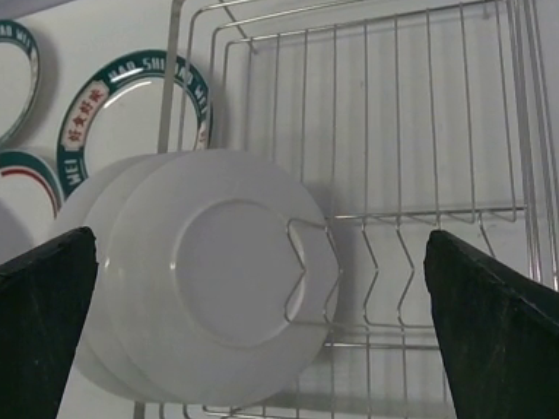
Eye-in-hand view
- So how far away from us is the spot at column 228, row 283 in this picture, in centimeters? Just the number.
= 42.8
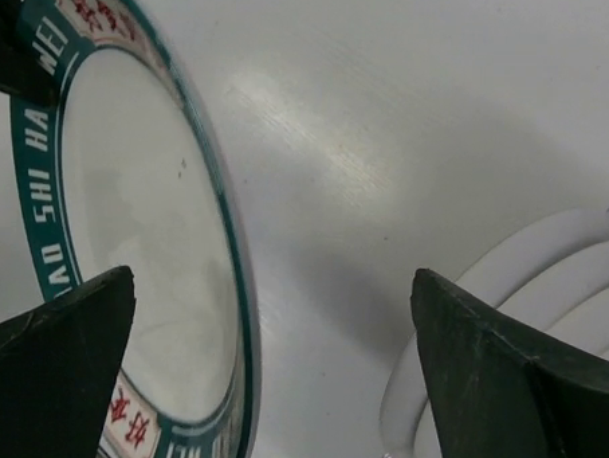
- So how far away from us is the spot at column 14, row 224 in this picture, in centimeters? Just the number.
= 54.0
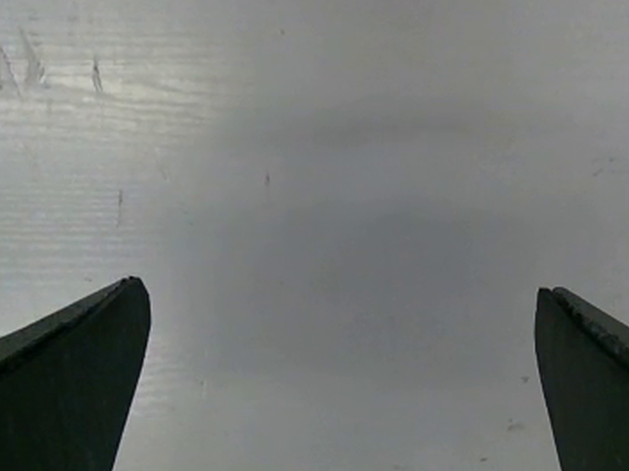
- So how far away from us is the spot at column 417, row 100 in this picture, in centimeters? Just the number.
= 31.4
